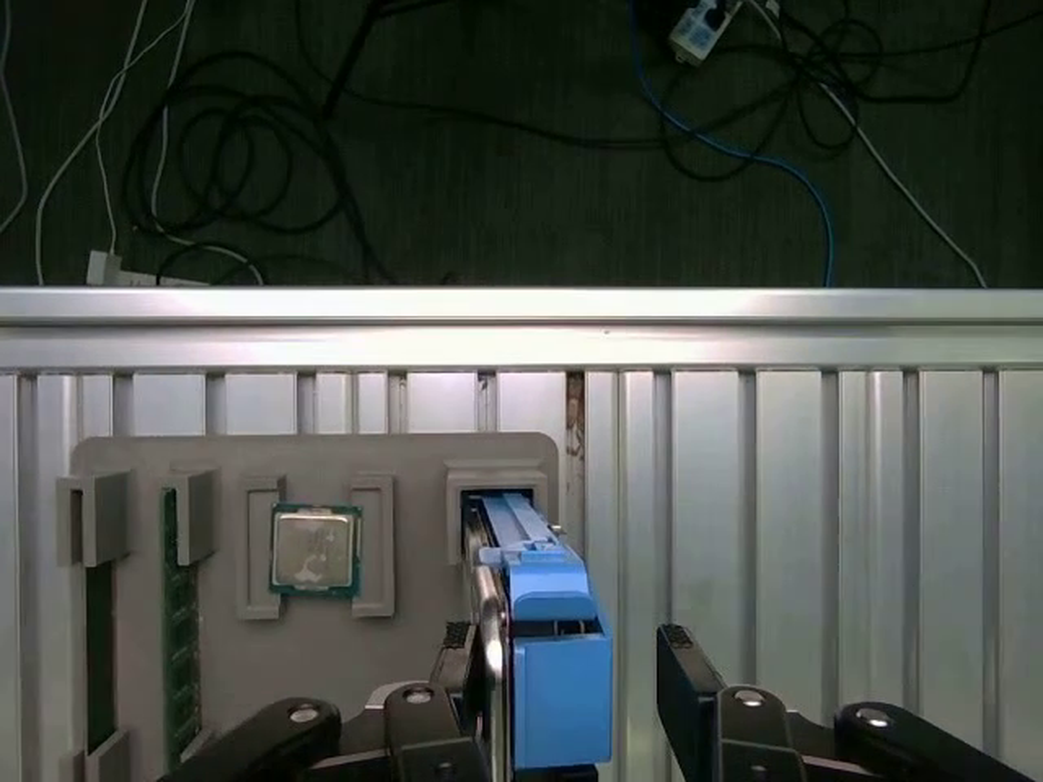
is the processor chip thinner than 0.02 m across Answer: No
What's the range from the camera to the grey holder plate? Answer: Roughly 0.278 m
Out of the ribbed metal table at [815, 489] and the green memory stick, which is closer in? Answer: The green memory stick
